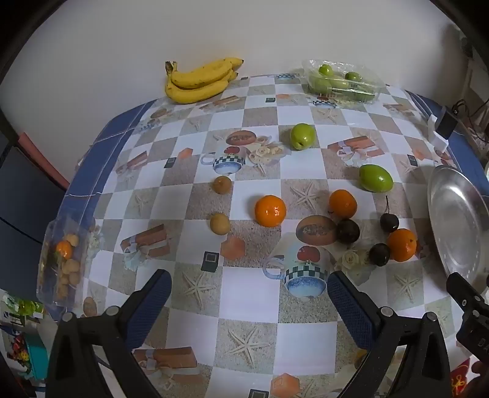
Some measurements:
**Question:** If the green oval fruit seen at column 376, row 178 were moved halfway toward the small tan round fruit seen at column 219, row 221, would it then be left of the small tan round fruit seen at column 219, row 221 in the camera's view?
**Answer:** No.

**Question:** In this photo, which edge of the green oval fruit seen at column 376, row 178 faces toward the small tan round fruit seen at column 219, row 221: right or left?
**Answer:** Left.

